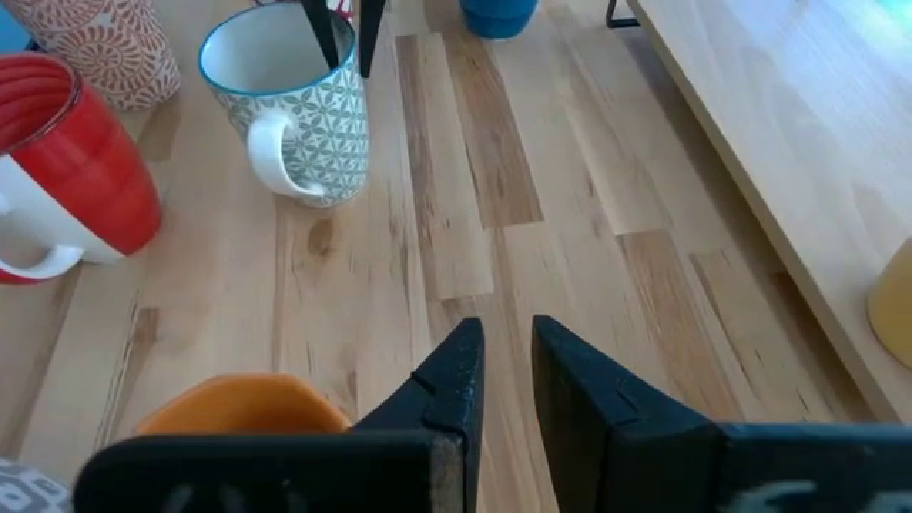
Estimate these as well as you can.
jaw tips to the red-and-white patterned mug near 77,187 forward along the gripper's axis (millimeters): 145
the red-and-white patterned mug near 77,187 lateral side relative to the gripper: left
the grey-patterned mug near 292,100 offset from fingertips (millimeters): left 100, up 48, forward 156
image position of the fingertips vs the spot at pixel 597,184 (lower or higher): lower
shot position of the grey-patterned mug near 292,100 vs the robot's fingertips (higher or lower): higher
